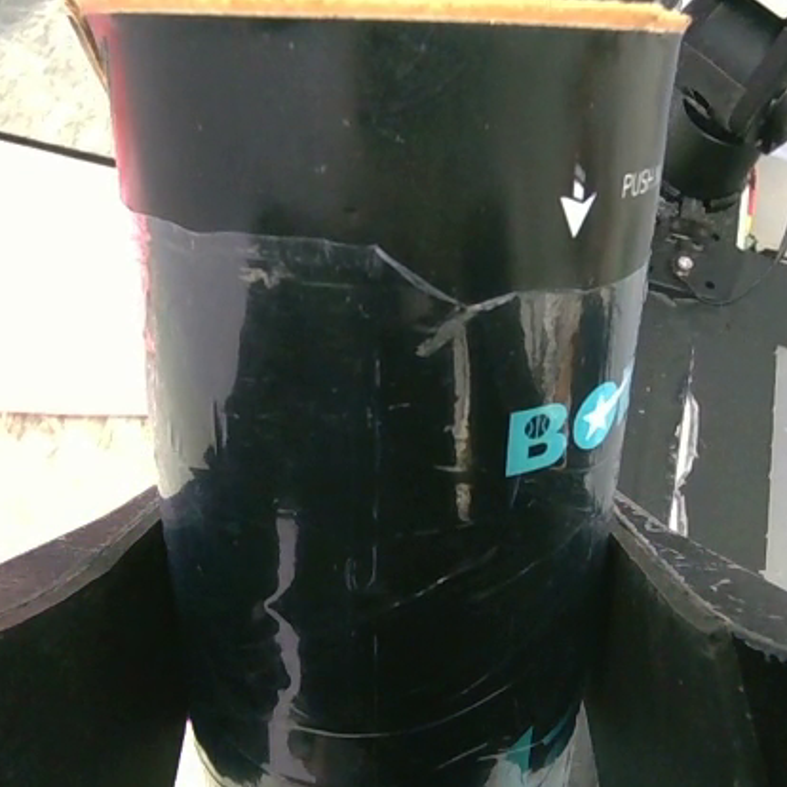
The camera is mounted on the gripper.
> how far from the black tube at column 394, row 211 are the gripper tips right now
9.0 centimetres.
